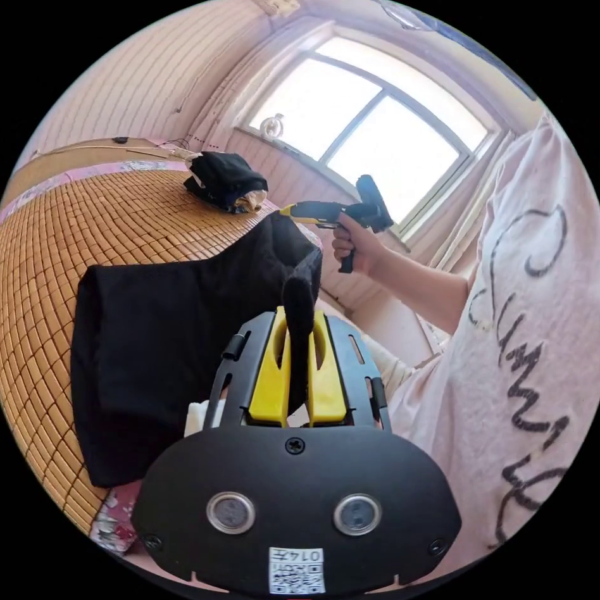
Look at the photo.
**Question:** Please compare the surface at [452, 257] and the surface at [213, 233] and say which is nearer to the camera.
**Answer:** the surface at [213, 233]

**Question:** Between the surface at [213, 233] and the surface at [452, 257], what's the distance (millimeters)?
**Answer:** 1908 mm

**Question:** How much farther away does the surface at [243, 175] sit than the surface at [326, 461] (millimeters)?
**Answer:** 535 mm

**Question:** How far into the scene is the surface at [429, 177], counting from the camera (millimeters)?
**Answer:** 1290 mm

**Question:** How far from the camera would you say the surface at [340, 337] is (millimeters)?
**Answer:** 94 mm

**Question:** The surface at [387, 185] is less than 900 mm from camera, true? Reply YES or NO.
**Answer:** NO

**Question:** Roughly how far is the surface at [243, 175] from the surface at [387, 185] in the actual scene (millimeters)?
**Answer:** 1592 mm

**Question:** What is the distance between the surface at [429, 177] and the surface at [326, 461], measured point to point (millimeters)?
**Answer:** 2255 mm

